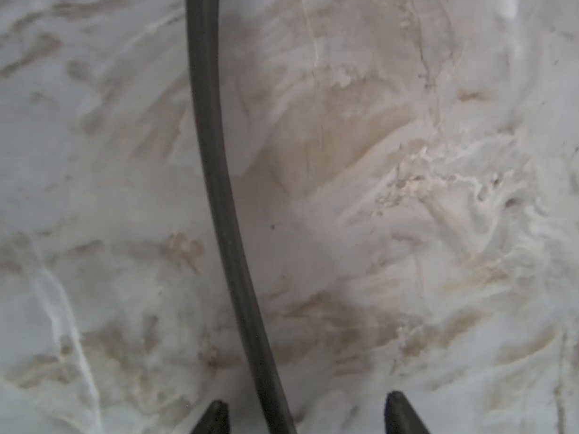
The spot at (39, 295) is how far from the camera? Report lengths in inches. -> 3.7
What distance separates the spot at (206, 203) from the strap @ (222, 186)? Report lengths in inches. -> 0.3
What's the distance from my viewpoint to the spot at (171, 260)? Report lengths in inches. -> 3.9
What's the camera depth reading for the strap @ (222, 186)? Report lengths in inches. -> 4.0
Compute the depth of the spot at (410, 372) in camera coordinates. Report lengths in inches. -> 4.0
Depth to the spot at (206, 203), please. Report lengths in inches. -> 4.0
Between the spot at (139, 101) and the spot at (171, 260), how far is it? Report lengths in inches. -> 1.9
